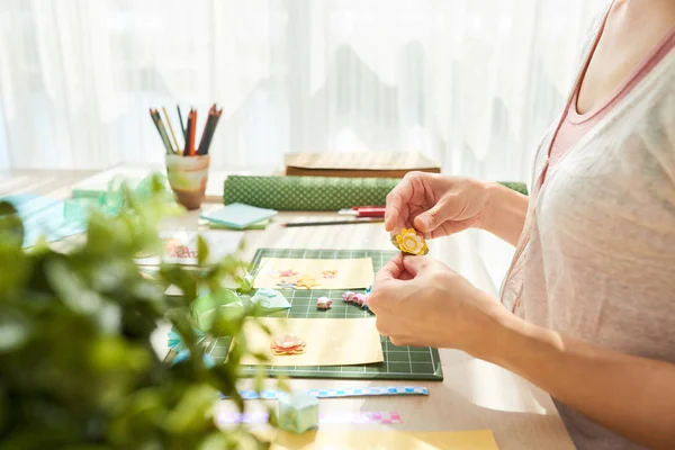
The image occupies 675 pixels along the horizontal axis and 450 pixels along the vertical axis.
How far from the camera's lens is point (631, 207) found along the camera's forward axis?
657 mm

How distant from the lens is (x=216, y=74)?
1.89 metres

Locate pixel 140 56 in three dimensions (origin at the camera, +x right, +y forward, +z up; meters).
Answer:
(-0.60, 1.90, 0.51)

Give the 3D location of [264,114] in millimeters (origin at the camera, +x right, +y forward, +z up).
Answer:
(-226, 1940, 346)

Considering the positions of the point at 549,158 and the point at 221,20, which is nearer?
the point at 549,158

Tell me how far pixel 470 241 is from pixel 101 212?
0.97 m

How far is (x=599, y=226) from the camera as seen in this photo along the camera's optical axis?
683 millimetres

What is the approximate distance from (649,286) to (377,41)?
1.37 m

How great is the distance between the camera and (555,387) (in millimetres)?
629

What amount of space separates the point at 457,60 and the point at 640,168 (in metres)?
1.32

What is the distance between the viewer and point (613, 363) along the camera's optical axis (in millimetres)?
623

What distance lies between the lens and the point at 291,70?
1896 millimetres

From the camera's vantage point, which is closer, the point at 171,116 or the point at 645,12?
the point at 645,12

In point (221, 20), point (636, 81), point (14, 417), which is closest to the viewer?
point (14, 417)

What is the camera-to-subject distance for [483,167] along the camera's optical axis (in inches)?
78.0

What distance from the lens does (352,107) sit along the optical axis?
194cm

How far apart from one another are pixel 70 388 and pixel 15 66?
1.99 m

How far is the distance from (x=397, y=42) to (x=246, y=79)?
0.47 meters

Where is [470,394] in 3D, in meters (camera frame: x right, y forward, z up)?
(0.15, 0.68, -0.19)

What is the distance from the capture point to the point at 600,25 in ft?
2.93

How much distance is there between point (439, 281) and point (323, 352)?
179 millimetres

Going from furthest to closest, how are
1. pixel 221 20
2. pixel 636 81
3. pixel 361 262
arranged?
pixel 221 20 → pixel 361 262 → pixel 636 81

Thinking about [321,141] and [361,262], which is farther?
[321,141]
